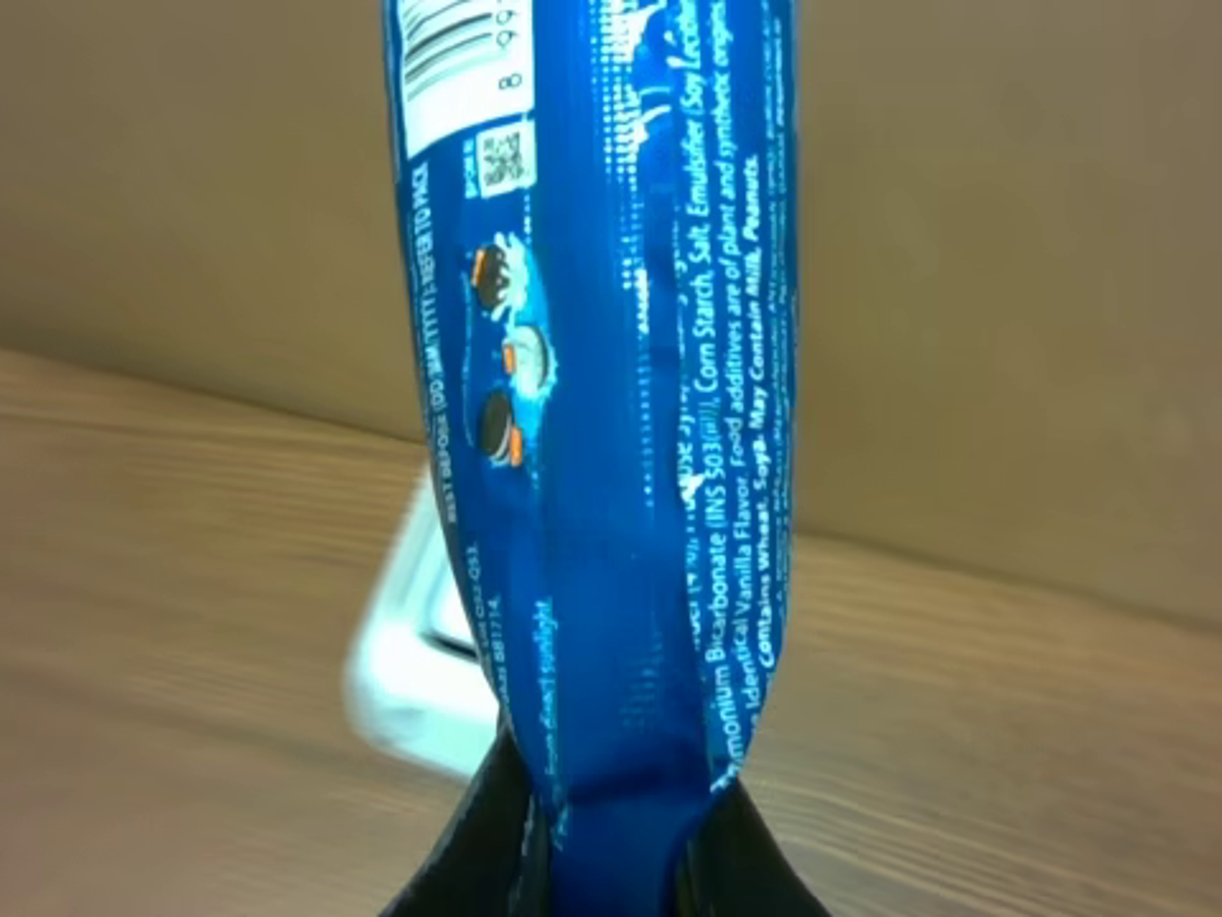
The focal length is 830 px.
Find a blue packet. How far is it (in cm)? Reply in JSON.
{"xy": [594, 113], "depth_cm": 6.2}
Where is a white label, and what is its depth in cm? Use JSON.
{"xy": [456, 64], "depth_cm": 6.7}
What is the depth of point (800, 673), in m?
0.380
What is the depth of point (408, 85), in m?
0.072
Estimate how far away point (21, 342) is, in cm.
47.8
